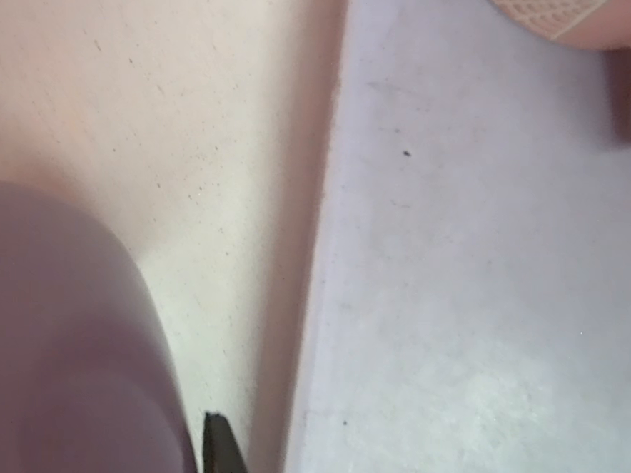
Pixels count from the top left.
I'd like to know the distance between pixel (540, 168) and pixel (357, 262). Give it in millimetres.
54mm.

Quick one: depth of pixel (357, 262)? Give it in millimetres.
140mm.

So how far away from us is pixel (614, 453) in this picture? Give it in millimetres.
171mm.

Is the camera more than 60mm away from pixel (385, 130)?
Yes.

Please report the distance between the lens and pixel (540, 168). Give it in millimetres.
148mm.

Kindly provide the distance between pixel (629, 237) and pixel (380, 77). Give it in millimetres.
80mm.

How far from the camera would you say pixel (380, 77) is? Give it in millimetres.
131mm.

Can you tell how far pixel (629, 237) is from the camera? Give it in millimetres.
159mm.

